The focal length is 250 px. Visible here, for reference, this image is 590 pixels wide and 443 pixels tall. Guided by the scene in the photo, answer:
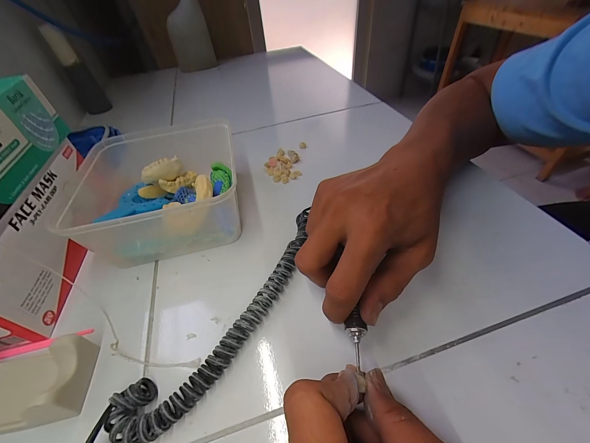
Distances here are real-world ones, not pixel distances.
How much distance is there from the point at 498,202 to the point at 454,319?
16.2 cm

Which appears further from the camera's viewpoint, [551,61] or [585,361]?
[551,61]

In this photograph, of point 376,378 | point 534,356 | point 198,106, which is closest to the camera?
point 376,378

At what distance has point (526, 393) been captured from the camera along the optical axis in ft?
0.55

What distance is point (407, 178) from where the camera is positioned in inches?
7.65

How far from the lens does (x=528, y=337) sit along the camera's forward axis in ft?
0.62

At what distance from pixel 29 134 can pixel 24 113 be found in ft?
0.06

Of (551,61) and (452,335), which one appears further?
(551,61)

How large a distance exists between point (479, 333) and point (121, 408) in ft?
0.85

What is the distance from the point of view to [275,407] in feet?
0.57

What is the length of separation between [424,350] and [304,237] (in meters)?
0.13

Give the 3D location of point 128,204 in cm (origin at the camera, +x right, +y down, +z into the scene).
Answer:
(-18.7, -1.9, 28.5)

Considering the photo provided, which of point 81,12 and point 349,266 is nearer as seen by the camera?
point 349,266

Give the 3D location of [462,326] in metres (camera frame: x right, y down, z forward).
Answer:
(0.131, 0.082, 0.199)

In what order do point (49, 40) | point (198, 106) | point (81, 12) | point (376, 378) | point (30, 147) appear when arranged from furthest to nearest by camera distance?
point (198, 106)
point (81, 12)
point (49, 40)
point (30, 147)
point (376, 378)

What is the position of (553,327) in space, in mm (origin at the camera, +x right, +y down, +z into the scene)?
(196, 80, 192)

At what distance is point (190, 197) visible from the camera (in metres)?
0.30

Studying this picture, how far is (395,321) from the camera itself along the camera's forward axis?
205 mm

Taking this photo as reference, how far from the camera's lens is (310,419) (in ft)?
0.37

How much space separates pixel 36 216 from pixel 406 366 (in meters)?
0.33

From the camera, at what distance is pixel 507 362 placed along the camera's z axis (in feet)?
0.59

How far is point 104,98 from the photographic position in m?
0.54

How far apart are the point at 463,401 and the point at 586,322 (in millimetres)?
121
